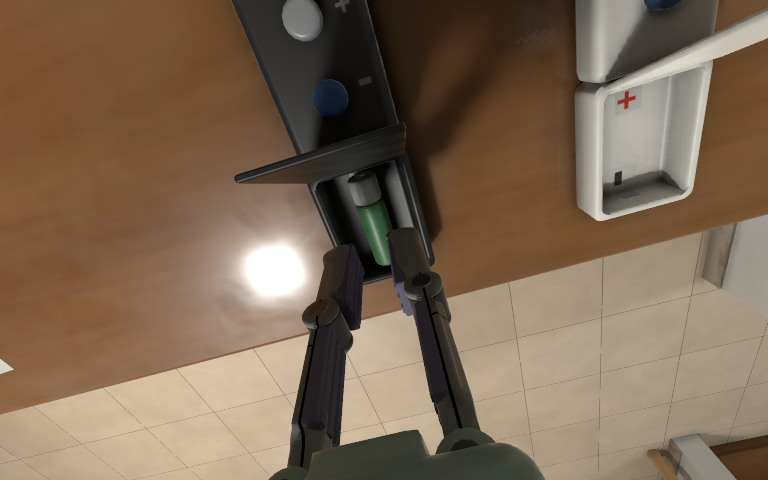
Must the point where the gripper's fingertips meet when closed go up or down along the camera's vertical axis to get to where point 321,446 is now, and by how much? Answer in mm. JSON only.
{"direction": "down", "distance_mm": 32}

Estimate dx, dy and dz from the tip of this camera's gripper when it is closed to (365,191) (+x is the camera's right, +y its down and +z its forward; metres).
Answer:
(-0.005, -0.036, 0.030)

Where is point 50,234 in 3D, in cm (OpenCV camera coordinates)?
(-17.8, -0.3, 18.1)

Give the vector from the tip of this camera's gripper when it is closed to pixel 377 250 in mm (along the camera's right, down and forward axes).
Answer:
(0, -8, 46)

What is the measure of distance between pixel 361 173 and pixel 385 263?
0.160 ft

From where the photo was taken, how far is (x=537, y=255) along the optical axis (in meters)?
0.202

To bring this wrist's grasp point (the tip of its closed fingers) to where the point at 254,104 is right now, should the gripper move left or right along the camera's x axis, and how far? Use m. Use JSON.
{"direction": "left", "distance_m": 0.056}

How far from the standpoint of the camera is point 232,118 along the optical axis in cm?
15.8

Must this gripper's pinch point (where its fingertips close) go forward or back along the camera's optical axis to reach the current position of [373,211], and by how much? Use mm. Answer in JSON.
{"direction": "forward", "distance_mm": 35}

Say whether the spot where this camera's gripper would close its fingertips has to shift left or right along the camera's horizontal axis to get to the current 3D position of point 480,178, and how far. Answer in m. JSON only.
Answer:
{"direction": "right", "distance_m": 0.054}

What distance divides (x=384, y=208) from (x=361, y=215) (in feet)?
0.039

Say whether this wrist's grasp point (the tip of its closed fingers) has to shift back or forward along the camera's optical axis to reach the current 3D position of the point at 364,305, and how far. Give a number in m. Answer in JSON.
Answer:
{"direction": "forward", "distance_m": 0.085}

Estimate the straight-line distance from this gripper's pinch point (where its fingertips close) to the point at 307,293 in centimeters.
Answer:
9.2

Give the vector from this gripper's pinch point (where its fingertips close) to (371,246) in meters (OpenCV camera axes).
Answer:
(-0.003, -0.010, 0.048)

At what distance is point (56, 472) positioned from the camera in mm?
1629

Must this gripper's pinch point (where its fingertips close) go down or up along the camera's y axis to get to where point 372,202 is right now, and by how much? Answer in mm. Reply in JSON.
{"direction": "up", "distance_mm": 31}

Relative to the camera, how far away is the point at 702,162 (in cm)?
17.8

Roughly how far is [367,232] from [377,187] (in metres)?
0.024

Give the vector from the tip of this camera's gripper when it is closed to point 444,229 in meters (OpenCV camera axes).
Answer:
(0.037, -0.019, 0.062)

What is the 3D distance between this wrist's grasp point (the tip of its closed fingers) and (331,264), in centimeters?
1.7
